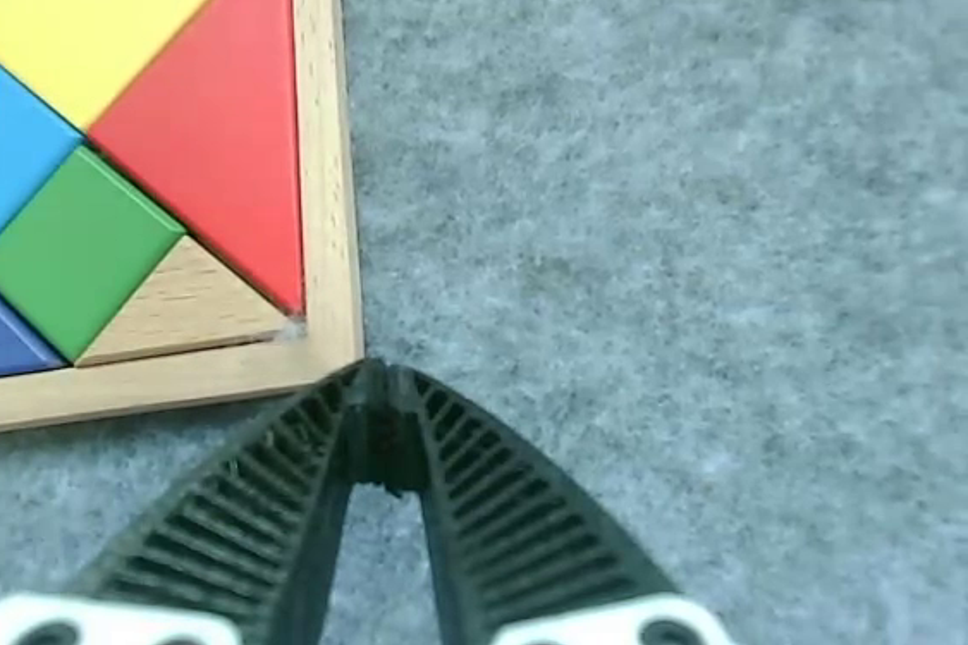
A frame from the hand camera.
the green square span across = 3.4 cm
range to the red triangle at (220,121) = 16.3 cm
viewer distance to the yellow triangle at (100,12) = 17.8 cm
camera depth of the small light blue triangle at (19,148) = 17.0 cm
